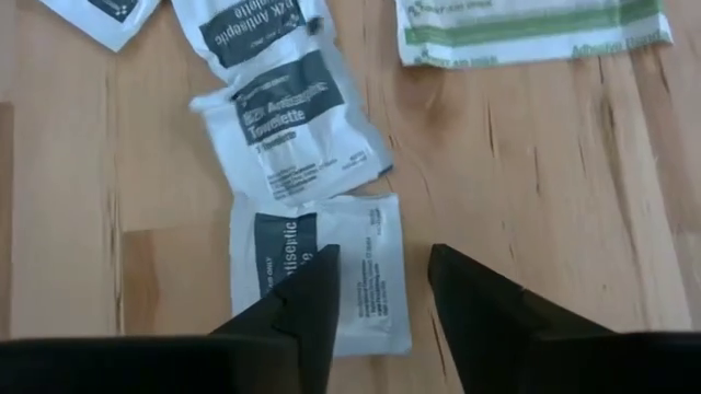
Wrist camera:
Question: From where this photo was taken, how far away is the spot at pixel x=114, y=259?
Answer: 3.7 inches

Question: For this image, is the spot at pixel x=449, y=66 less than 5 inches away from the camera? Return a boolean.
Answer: True

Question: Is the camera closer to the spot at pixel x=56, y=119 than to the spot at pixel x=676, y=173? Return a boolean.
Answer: False

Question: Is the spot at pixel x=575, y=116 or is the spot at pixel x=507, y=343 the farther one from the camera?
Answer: The spot at pixel x=575, y=116

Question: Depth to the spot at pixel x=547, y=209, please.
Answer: 3.3 inches

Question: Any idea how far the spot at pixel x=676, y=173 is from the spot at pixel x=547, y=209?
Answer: 1.2 inches

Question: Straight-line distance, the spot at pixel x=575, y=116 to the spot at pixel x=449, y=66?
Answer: 1.3 inches

